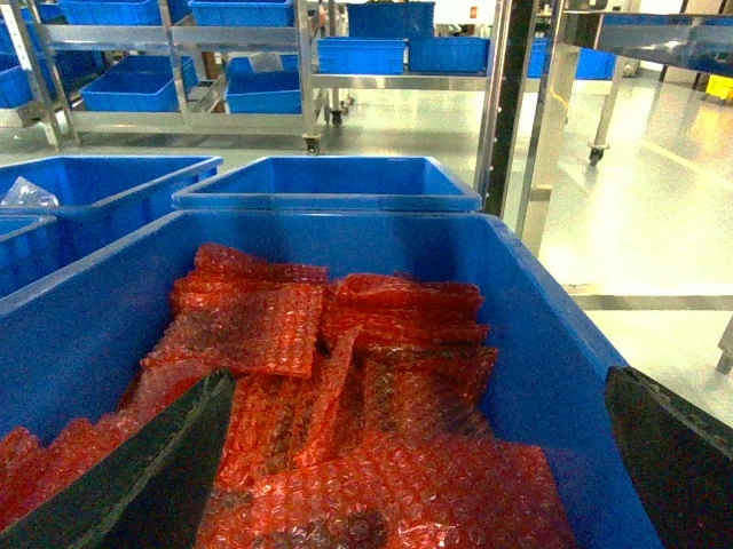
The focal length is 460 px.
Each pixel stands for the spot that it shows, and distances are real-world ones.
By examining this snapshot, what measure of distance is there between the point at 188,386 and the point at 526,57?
2.091 feet

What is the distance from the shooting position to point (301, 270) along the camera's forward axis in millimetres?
477

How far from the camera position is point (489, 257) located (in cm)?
44.0

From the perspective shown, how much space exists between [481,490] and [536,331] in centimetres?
11.5

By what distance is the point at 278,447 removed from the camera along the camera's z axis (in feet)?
0.937

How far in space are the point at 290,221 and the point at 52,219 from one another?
0.247 meters

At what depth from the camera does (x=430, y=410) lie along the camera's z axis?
35.8 cm

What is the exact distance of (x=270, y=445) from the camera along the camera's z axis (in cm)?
28.7

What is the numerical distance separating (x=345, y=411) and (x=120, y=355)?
185mm

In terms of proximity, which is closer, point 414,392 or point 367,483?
point 367,483

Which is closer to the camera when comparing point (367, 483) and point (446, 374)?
point (367, 483)

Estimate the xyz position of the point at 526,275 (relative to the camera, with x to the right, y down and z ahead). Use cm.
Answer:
(10.9, -0.7, 33.4)

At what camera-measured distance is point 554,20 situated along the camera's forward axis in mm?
651

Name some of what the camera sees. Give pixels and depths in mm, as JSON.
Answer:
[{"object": "steel post", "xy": [510, 103], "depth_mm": 701}]

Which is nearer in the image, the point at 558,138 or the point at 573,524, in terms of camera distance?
the point at 573,524

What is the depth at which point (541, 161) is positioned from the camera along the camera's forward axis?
731 millimetres

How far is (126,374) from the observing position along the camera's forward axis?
36.6 centimetres

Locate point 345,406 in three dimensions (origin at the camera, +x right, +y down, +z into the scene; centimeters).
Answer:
(-2.2, 8.9, 33.6)
